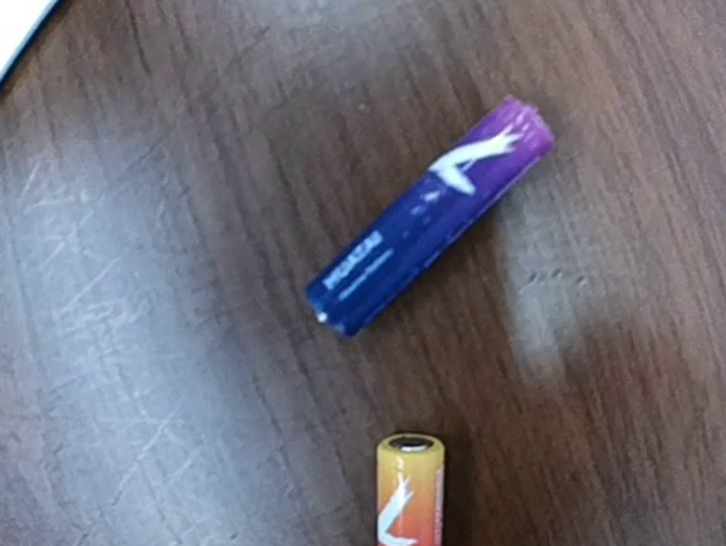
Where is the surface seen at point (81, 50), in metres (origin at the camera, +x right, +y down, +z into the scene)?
(-0.054, -0.043, 0.097)

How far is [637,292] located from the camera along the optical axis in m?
0.09

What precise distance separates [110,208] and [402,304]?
2.13 inches

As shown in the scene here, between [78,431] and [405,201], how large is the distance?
0.244 ft

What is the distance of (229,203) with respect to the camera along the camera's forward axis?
9.4 centimetres

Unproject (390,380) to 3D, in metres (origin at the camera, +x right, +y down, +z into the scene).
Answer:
(0.004, 0.017, 0.092)

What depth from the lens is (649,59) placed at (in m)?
0.09

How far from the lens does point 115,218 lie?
0.10 metres

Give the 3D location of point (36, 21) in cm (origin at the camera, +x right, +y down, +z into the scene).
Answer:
(-6.5, -5.0, 9.6)

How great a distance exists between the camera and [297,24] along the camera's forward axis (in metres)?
0.09

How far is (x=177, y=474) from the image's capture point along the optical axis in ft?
0.32

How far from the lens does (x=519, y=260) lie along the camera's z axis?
0.293 ft

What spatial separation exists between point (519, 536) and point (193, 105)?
9.3cm

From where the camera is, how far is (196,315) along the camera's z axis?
96 millimetres

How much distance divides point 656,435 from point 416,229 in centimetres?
5.4

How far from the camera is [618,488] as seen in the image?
8.8cm

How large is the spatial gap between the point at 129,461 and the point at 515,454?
0.227 ft

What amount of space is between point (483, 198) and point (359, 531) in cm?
5.9
